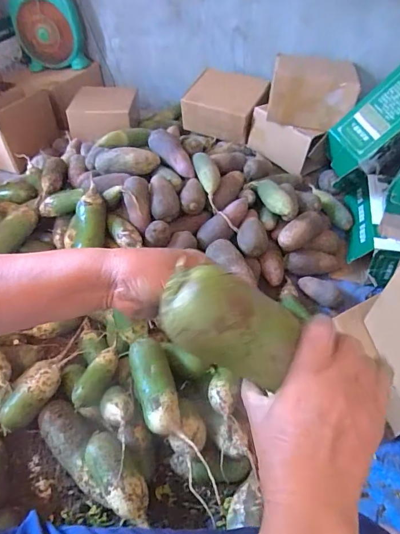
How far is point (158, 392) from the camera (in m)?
0.711
